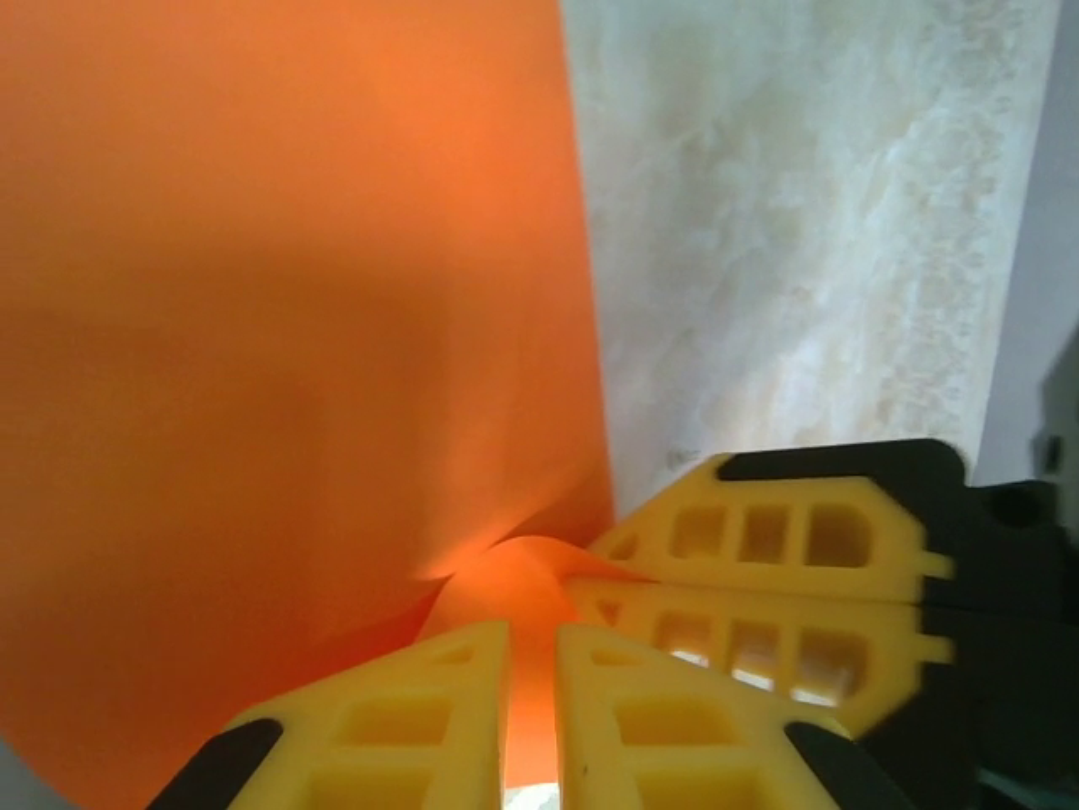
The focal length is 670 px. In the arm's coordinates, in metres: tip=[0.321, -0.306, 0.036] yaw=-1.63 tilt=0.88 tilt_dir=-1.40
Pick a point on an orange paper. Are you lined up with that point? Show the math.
Orange paper: pixel (297, 329)
Going straight down, the gripper lands at: (442, 603)
Offset right in the picture ≈ -0.020 m
Offset up in the picture ≈ 0.046 m
Picture right, in the arm's axes = (cos(yaw), sin(yaw)) = (cos(-1.63), sin(-1.63)) = (-0.059, -0.998)
Picture up, in the arm's axes = (-sin(yaw), cos(yaw)) = (0.998, -0.059)
Move = offset right · picture right + offset up · picture up = -0.020 · (-0.059, -0.998) + 0.046 · (0.998, -0.059) = (0.047, 0.017) m
New position = tip + move = (0.321, -0.306) + (0.047, 0.017) = (0.368, -0.289) m
Distance to move = √(0.047² + 0.017²) = 0.050 m
Lined up (within 0.02 m)? 0.050 ≥ 0.02, so no
